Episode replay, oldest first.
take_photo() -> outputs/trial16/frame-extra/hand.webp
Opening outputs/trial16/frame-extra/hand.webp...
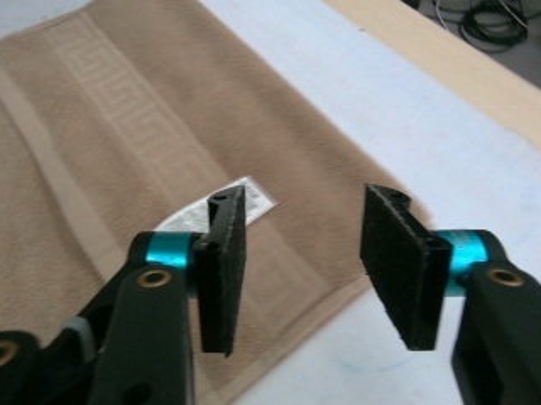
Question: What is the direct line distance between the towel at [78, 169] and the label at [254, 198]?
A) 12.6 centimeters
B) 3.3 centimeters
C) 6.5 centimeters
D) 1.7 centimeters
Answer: A)

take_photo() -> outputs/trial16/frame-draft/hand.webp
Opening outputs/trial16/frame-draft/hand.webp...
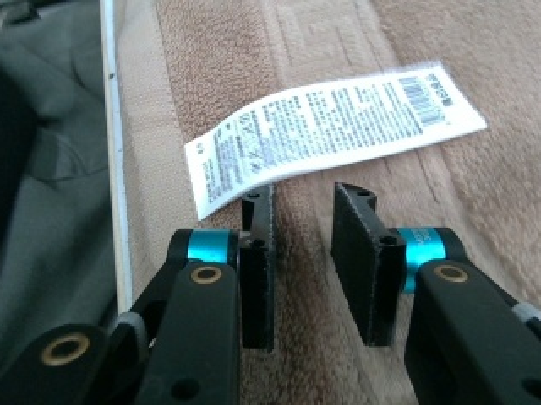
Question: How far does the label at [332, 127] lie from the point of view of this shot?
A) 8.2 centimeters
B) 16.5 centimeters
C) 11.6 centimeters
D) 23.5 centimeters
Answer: B)

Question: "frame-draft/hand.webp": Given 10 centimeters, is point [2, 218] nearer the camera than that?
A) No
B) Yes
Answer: A)

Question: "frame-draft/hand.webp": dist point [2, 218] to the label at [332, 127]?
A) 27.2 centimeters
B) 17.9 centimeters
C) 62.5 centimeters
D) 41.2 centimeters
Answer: B)

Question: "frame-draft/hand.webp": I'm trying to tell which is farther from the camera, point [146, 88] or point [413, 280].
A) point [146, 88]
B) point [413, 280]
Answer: A)

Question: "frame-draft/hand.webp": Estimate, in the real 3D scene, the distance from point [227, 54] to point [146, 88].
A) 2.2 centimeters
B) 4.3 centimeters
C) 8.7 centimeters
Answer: B)

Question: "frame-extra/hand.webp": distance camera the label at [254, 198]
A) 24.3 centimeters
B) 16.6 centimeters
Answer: A)

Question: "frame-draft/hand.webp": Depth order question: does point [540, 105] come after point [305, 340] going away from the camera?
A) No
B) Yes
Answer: B)

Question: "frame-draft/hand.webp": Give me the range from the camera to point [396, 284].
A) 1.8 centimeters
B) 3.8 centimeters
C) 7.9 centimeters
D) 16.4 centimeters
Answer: C)

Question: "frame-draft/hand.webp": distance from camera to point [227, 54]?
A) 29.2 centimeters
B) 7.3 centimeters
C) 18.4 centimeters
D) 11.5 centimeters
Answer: C)

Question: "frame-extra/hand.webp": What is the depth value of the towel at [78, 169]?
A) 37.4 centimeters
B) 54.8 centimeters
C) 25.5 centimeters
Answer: C)

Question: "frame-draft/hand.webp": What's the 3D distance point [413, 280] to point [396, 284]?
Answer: 0.4 centimeters

